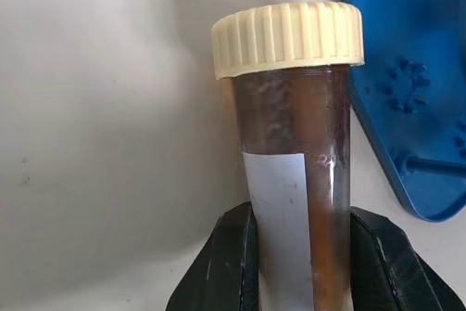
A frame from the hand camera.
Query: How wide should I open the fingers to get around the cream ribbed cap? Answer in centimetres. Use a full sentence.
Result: In reality, the cream ribbed cap is 1.2cm wide.
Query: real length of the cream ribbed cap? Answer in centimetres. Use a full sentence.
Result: Measured along its longest side, the cream ribbed cap is about 3.2cm.
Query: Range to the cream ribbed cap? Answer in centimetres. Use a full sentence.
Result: From the viewpoint of this photo, the cream ribbed cap is 7.1cm away.
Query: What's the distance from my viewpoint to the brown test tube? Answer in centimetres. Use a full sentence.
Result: The brown test tube lies at roughly 8.2cm from the camera.
